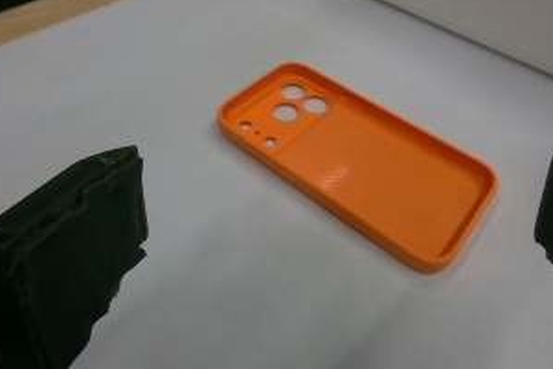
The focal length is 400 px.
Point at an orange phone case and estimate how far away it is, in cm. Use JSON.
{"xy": [394, 180], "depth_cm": 21.9}
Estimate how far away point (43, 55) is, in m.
0.296
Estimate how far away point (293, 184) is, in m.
0.218
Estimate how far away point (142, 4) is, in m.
0.347
